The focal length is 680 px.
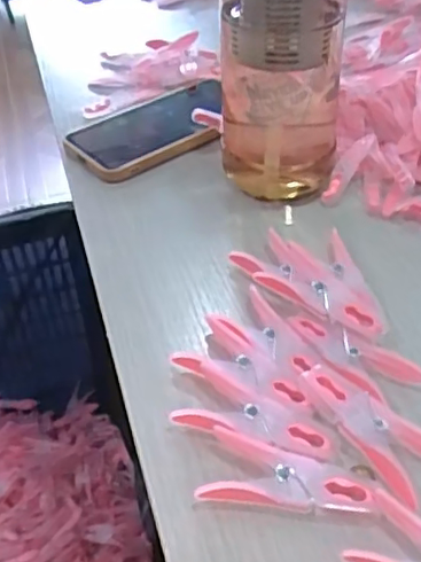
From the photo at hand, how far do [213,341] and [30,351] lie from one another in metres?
0.878

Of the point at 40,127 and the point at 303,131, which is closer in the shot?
the point at 303,131

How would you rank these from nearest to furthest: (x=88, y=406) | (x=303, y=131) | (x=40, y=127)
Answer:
(x=303, y=131)
(x=88, y=406)
(x=40, y=127)

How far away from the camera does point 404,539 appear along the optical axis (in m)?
0.292

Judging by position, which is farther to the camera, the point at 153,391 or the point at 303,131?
the point at 303,131

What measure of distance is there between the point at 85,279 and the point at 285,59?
0.754 m

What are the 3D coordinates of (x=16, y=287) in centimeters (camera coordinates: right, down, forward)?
(-31.0, 0.9, 110.5)

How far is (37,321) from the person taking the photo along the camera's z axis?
116.4 cm

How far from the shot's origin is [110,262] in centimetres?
45.4

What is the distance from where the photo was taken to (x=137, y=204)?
1.618ft

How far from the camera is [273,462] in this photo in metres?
0.312

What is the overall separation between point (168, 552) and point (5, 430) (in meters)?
0.866

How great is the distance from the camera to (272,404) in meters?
0.339

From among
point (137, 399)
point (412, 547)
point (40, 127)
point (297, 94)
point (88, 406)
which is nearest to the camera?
point (412, 547)

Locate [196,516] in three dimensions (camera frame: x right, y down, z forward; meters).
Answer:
(-0.006, 0.105, 0.309)

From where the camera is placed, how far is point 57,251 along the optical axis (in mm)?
1072

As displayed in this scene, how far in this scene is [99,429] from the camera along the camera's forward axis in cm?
112.5

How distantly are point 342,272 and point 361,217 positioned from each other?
76 mm

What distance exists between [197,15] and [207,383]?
0.531 m

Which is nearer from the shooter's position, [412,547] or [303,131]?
[412,547]

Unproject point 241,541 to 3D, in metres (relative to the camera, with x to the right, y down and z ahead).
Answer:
(0.014, 0.113, 0.302)

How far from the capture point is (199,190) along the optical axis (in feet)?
1.654

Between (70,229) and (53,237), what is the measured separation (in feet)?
0.097
